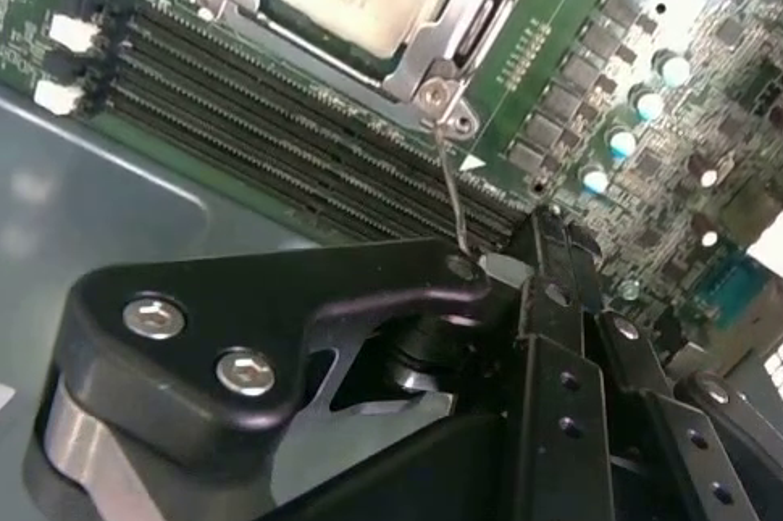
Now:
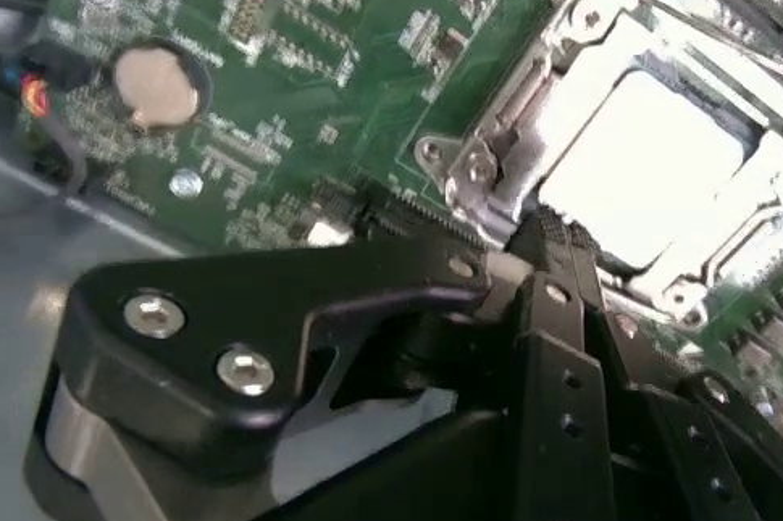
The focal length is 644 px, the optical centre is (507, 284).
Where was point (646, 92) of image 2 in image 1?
out of view
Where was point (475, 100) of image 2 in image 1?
out of view
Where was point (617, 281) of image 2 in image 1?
[375, 82]
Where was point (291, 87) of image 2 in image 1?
out of view
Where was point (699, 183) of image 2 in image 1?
out of view
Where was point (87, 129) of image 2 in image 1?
out of view
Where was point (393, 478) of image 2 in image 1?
on the gripper
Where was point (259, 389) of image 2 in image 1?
on the gripper
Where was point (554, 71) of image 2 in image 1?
out of view
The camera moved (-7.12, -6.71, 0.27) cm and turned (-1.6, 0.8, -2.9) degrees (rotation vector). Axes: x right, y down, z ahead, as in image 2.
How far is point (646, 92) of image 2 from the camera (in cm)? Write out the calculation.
Same point in image 1: out of view, so can't triangulate
Depth ≈ 15.5 cm
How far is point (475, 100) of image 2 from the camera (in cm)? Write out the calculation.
Same point in image 1: out of view, so can't triangulate
Depth ≈ 16.5 cm
